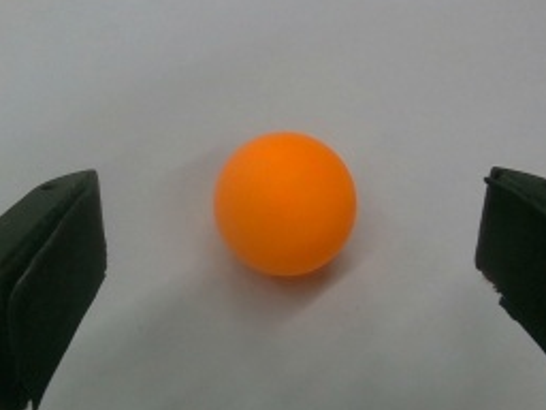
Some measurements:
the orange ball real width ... 3.7 centimeters
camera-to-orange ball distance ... 11.7 centimeters
